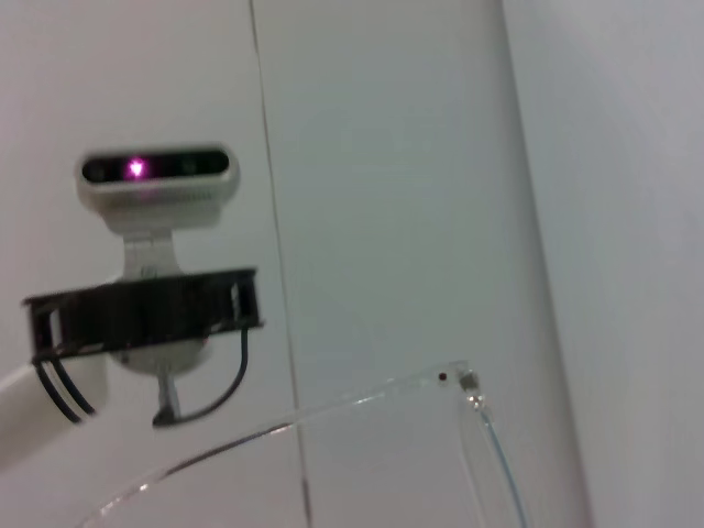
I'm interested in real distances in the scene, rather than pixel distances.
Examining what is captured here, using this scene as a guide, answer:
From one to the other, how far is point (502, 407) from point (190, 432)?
41.7cm

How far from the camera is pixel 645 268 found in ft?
2.399

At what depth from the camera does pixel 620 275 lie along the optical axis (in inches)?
30.37

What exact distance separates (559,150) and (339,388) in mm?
426

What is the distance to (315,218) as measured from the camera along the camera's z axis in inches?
35.54

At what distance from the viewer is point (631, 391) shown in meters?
0.768

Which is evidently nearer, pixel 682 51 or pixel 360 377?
pixel 682 51

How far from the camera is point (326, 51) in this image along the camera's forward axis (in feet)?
3.016

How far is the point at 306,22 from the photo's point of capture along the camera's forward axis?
0.916 m

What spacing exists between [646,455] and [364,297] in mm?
388

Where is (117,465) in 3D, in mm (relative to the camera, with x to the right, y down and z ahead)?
(-293, 242, 812)

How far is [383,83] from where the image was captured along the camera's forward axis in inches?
36.74

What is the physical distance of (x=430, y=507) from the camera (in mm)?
888

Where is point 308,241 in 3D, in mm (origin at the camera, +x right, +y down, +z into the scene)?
(-69, -33, 899)

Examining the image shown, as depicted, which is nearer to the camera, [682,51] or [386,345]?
[682,51]

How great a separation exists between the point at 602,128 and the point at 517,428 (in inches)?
16.35

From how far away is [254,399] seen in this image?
85.5cm

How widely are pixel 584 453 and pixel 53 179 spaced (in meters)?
0.763

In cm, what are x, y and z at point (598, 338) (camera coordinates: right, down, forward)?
(29.2, 8.9, 81.8)

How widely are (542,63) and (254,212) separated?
0.431 metres

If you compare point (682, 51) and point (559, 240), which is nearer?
point (682, 51)
